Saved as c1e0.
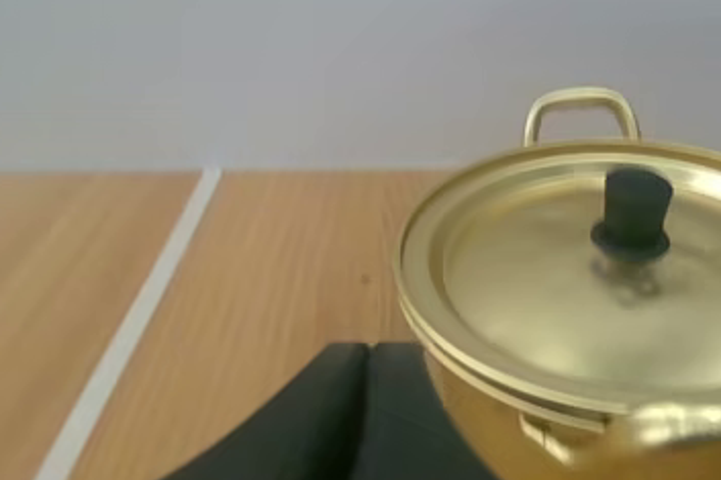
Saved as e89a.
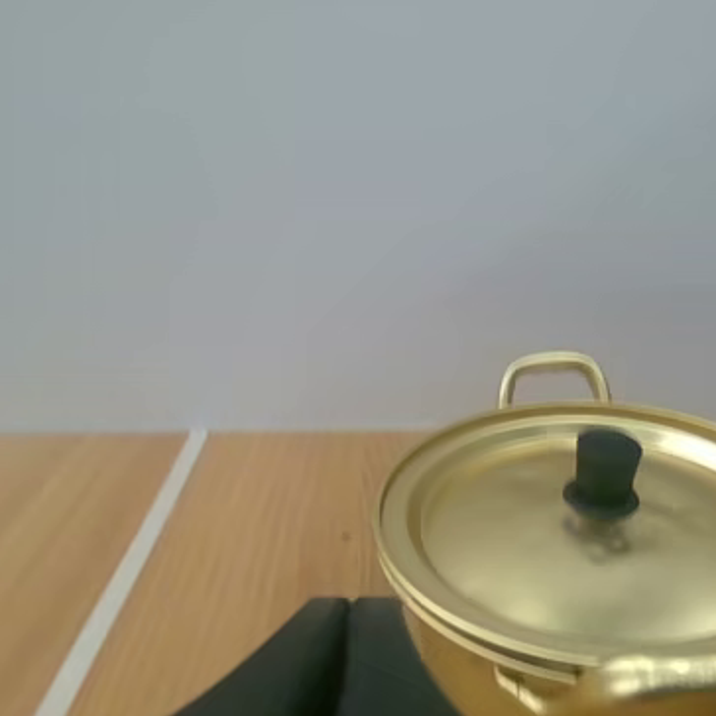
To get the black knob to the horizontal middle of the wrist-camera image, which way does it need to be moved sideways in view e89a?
Left.
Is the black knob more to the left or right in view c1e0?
Right.
